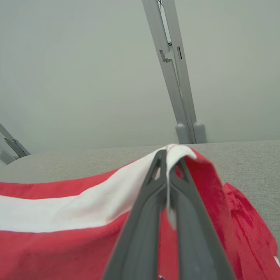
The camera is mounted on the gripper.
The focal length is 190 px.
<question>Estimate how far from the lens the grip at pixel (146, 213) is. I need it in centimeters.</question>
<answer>I'd estimate 6.8 cm.</answer>
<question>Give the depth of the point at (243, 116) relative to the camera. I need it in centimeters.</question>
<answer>It's about 59.0 cm away.</answer>
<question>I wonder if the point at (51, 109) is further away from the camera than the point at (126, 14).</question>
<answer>Yes</answer>
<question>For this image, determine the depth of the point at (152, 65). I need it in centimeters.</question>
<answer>Close to 59.4 cm.</answer>
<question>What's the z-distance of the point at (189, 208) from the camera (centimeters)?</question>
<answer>I'd say 6.6 cm.</answer>
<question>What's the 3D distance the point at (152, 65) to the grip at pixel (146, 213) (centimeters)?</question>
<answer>My estimate is 58.7 cm.</answer>
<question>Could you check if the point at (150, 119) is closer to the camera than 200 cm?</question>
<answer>Yes</answer>
